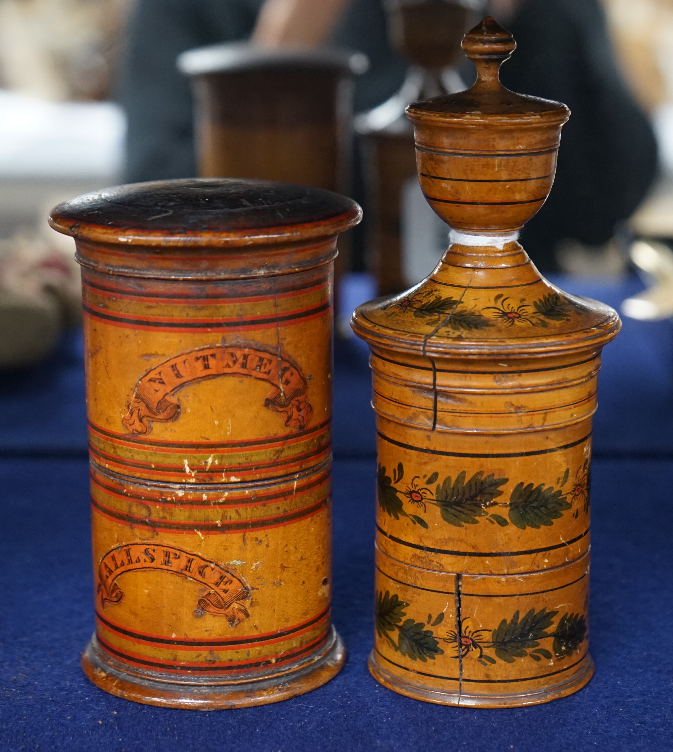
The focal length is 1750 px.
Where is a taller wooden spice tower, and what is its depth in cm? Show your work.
Location: (484, 418)
Endpoints: (479, 702), (489, 18)
Size in pixels = sqrt((489 - 479)^2 + (702 - 18)^2) = 684 px
Real size ≈ 21.3 cm
Distance = focal length * real size / size in pixels = 1750 * 21.3 / 684 = 54.5 cm
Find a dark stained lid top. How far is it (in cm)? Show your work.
Location: (204, 214)
Endpoints: (49, 219), (360, 212)
Size in pixels = sqrt((360 - 49)^2 + (219 - 212)^2) = 311 px
Real size ≈ 9.5 cm
Distance = focal length * real size / size in pixels = 1750 * 9.5 / 311 = 53.5 cm
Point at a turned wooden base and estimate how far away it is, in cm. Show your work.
Location: (210, 690)
Endpoints: (95, 684), (339, 670)
Size in pixels = sqrt((339 - 95)^2 + (684 - 670)^2) = 244 px
Real size ≈ 7.9 cm
Distance = focal length * real size / size in pixels = 1750 * 7.9 / 244 = 56.7 cm
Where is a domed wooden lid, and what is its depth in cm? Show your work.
Location: (487, 223)
Endpoints: (484, 355), (487, 18)
Size in pixels = sqrt((487 - 484)^2 + (355 - 18)^2) = 337 px
Real size ≈ 10.3 cm
Distance = focal length * real size / size in pixels = 1750 * 10.3 / 337 = 53.5 cm
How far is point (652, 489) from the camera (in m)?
0.732
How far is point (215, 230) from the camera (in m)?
0.519
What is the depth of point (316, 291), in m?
0.553
